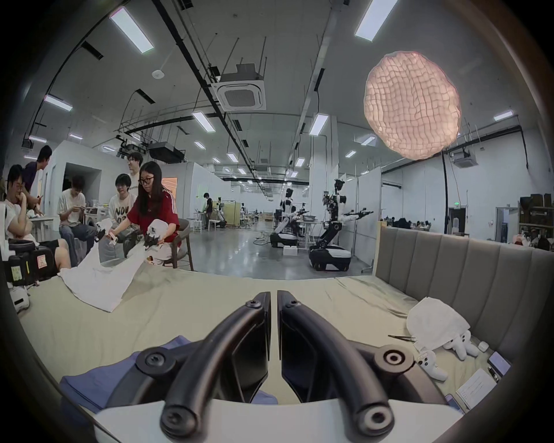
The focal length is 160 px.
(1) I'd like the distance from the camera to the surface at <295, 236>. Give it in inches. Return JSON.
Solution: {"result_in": 164.1}
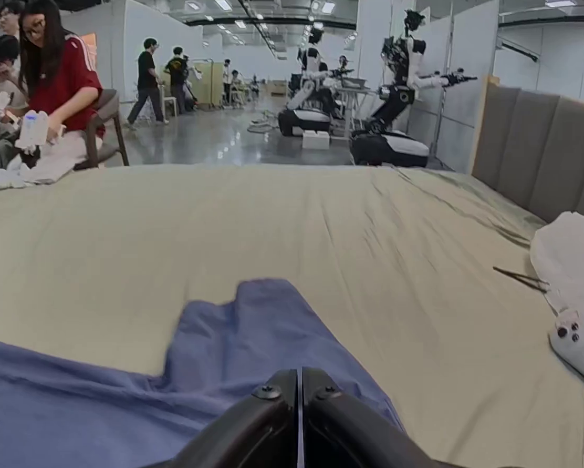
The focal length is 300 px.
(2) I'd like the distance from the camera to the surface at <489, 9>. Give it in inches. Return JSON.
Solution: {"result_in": 67.3}
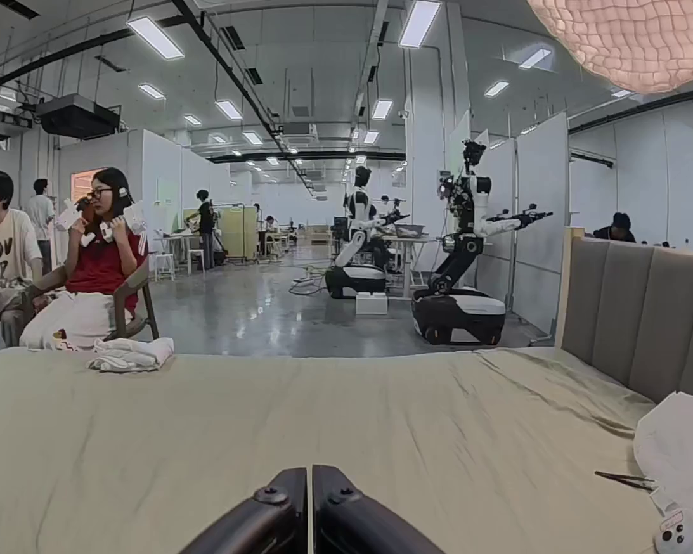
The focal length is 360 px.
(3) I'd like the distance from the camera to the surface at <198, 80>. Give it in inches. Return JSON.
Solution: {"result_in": 255.2}
